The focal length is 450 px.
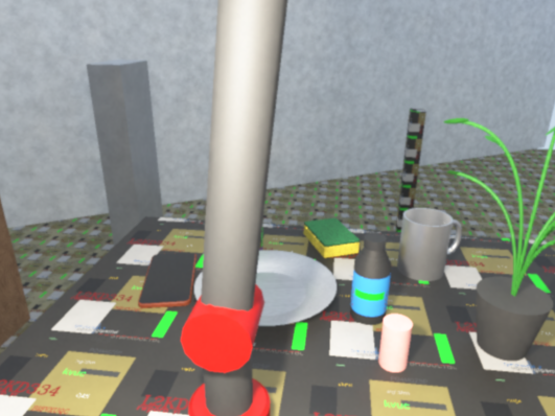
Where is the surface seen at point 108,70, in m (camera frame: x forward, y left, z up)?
(2.188, 0.816, 0.663)

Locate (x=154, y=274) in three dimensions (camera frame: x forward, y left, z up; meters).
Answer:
(0.741, 0.203, -0.110)

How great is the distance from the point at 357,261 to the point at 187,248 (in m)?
0.37

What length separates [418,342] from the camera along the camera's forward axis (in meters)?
0.59

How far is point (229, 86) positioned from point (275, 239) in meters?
0.59

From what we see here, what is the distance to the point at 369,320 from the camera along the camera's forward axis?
624 millimetres

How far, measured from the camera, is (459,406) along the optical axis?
492mm

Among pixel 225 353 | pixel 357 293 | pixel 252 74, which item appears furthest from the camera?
pixel 357 293

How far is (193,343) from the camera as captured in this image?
1.282 feet

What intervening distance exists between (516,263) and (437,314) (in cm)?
15.3

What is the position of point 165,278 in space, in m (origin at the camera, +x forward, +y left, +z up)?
(0.729, 0.181, -0.115)

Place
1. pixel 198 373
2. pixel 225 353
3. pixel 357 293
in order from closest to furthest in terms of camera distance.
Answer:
1. pixel 225 353
2. pixel 198 373
3. pixel 357 293

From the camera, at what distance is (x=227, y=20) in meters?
0.30

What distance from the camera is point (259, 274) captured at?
29.53 inches

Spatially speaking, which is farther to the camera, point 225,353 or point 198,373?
point 198,373

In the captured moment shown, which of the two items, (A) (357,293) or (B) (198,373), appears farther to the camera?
(A) (357,293)

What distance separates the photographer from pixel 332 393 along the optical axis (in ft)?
1.67

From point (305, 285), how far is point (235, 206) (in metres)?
0.40

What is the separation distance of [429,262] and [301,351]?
0.28 m

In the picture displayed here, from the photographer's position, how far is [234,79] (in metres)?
0.31

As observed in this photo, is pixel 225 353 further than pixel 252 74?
Yes

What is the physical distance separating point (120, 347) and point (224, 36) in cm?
44.1

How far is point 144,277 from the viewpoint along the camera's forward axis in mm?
748
